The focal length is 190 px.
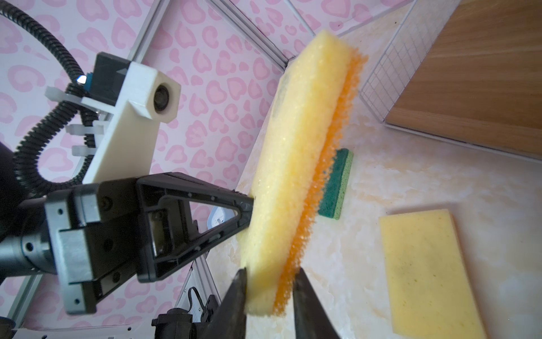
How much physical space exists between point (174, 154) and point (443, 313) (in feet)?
2.215

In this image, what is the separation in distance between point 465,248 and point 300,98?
242 millimetres

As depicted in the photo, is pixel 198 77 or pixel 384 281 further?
pixel 198 77

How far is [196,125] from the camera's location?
0.639 meters

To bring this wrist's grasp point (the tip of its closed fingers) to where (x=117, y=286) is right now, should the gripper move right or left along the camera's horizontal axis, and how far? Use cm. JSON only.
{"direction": "left", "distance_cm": 9.3}

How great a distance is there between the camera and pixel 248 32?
0.642m

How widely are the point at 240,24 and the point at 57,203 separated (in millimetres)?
704

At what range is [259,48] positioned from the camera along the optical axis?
682 millimetres

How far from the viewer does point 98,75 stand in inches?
4.87

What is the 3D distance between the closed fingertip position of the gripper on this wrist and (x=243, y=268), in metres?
0.013

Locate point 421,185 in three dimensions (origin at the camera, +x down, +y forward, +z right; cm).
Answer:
(1.7, 24.0, 19.2)

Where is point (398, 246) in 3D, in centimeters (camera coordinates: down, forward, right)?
(8.2, 21.9, 14.9)

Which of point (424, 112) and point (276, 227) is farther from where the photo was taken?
point (424, 112)

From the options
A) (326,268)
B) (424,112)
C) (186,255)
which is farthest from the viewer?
(326,268)

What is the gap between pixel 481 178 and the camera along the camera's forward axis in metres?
0.201

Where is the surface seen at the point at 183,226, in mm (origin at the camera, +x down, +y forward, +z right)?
(41, 149, -67)

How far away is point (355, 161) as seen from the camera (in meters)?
0.326

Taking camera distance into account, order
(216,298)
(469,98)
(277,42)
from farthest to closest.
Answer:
(277,42), (216,298), (469,98)

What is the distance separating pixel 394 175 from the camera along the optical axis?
0.885 ft

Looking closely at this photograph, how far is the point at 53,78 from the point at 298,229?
698 mm

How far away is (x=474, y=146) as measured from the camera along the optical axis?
0.695ft

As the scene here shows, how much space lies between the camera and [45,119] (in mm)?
124

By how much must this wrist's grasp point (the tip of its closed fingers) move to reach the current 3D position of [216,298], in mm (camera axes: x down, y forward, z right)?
(268, 412, -141)

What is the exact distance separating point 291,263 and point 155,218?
9.7cm

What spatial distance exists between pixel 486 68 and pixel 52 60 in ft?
2.681

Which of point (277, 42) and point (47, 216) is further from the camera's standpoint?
point (277, 42)

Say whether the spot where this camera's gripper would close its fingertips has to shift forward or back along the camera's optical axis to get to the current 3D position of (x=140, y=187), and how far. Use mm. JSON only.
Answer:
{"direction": "forward", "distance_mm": 28}
